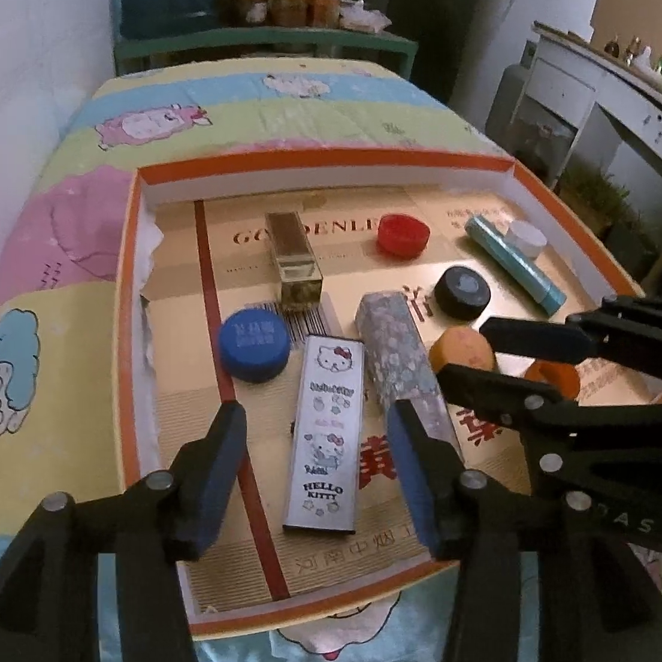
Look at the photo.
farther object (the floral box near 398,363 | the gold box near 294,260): the gold box
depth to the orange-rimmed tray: 22.5 centimeters
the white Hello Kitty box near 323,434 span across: 2.4 centimeters
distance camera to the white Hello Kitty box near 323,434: 12.6 centimeters
